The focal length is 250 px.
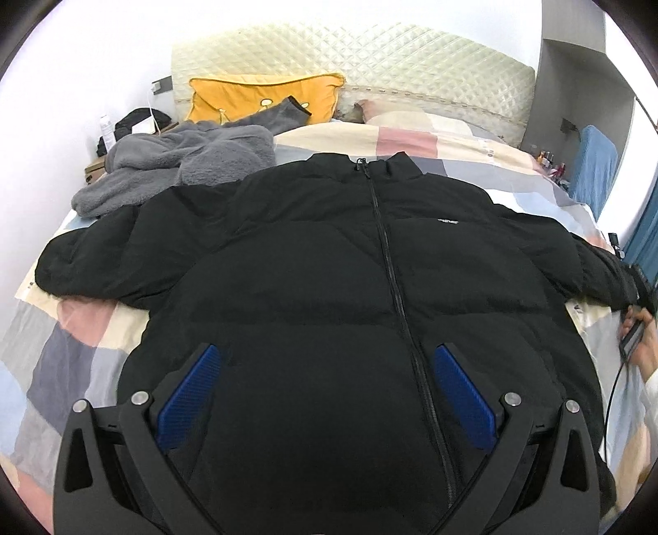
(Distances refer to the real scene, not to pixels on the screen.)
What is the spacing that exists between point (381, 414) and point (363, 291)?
13.0 centimetres

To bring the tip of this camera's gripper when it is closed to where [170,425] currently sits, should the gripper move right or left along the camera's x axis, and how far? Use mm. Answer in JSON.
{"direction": "left", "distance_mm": 52}

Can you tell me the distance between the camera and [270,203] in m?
0.349

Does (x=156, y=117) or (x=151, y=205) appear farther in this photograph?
(x=156, y=117)

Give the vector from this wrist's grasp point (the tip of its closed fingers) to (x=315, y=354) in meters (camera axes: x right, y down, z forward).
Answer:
(-0.008, 0.032, 0.066)

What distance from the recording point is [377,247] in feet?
0.994

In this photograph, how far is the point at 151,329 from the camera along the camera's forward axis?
0.228 metres

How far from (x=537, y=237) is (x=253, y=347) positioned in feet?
1.451

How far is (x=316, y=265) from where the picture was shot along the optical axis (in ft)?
0.909

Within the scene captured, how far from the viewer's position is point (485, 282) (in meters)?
0.250

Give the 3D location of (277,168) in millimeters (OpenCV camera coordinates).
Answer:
(-79, -167, 387)

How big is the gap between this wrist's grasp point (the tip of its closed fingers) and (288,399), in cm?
7.1

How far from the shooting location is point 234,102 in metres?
0.767

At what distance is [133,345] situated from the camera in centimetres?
22.6

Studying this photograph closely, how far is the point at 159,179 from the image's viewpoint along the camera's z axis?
444 millimetres

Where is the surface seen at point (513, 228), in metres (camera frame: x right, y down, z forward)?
(0.316, -0.072, 0.336)

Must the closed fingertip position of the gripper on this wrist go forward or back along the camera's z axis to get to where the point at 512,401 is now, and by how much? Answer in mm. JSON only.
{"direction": "back", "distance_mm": 70}

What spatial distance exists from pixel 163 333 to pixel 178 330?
0.82 inches

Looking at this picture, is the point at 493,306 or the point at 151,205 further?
the point at 151,205

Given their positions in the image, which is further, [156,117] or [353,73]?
[156,117]

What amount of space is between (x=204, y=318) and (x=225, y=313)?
0.023 m

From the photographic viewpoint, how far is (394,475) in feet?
0.367

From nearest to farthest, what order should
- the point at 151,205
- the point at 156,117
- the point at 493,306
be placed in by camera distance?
the point at 493,306 < the point at 151,205 < the point at 156,117

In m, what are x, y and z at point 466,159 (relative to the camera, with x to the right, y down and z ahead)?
(0.400, -0.317, 0.592)

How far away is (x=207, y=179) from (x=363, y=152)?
0.394 meters

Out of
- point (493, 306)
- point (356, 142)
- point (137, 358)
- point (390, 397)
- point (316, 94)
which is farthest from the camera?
point (316, 94)

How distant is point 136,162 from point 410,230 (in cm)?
63.8
